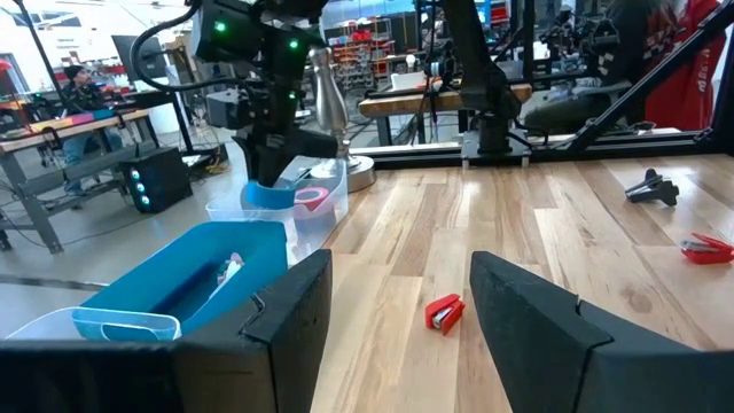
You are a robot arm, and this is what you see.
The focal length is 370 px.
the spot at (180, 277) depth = 0.442 m
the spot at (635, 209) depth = 0.496 m
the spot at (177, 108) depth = 3.946 m
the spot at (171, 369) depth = 0.035 m
